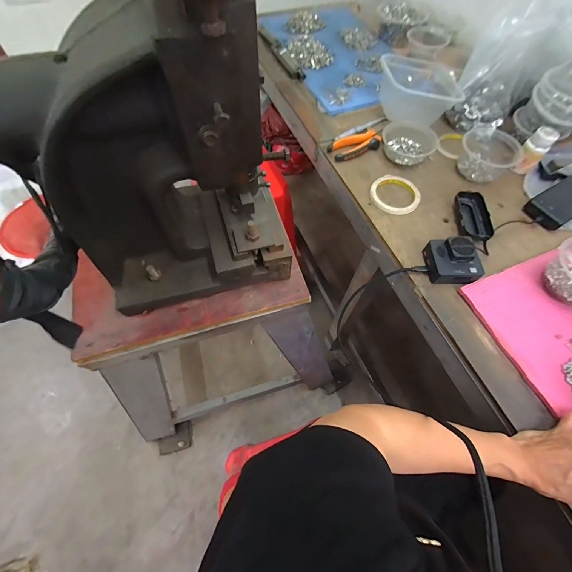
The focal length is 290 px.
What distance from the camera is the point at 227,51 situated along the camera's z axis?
0.24 m

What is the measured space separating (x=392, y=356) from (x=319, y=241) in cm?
63.3

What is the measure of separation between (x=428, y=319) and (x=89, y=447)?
1.11m

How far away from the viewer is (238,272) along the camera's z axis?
1.532 feet

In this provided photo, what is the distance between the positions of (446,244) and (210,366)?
0.90 m

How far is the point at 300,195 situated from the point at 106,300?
110.9cm

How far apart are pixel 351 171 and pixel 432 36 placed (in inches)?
23.29

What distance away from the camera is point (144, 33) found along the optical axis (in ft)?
0.76

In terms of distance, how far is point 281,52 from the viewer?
0.80 m

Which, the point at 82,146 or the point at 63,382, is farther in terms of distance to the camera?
the point at 63,382

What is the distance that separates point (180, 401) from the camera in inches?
41.06

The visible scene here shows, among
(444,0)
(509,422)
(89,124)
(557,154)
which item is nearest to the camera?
(89,124)

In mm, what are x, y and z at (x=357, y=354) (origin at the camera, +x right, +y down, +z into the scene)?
(251, 240, 1011)

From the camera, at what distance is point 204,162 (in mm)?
328

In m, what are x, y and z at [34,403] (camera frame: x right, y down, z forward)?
(-0.884, 0.412, 1.017)

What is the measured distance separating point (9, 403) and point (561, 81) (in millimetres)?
1812

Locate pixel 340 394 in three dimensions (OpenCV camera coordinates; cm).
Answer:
(20.7, 41.6, 110.5)

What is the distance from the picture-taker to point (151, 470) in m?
0.93

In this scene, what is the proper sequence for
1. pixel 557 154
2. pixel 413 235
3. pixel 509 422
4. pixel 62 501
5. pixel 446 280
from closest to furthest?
1. pixel 509 422
2. pixel 446 280
3. pixel 413 235
4. pixel 557 154
5. pixel 62 501

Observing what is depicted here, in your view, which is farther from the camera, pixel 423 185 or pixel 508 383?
pixel 423 185

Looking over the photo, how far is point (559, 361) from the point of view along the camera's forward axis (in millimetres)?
428

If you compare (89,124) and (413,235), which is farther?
(413,235)

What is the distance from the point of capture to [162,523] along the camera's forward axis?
0.89 metres
